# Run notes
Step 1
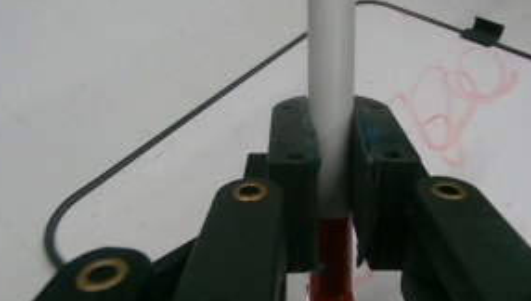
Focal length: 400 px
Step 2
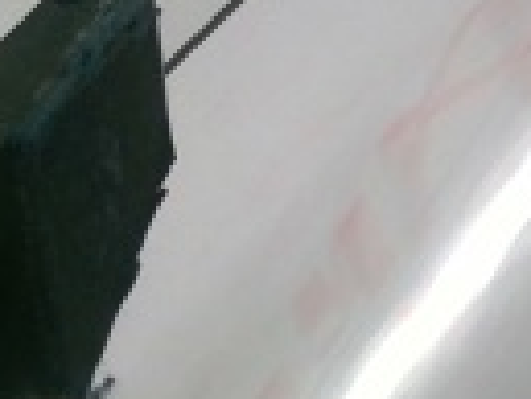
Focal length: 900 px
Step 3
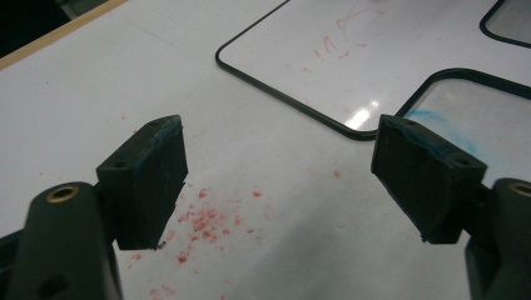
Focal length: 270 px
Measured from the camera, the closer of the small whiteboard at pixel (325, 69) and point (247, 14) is the small whiteboard at pixel (325, 69).
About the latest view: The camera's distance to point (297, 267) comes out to one hundred twenty-six millimetres.
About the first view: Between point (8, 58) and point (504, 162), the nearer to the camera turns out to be point (504, 162).
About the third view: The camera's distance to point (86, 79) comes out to two hundred sixty millimetres.
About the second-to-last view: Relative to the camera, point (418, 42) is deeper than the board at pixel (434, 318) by forty-two millimetres.
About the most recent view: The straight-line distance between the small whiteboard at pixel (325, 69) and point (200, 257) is one hundred fifty millimetres.
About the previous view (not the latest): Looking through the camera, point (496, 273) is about one hundred seventy-seven millimetres away.
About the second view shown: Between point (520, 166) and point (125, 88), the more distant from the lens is point (520, 166).
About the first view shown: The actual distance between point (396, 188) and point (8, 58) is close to two hundred twenty-one millimetres.
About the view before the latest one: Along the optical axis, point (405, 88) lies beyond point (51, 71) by one hundred twenty-three millimetres.
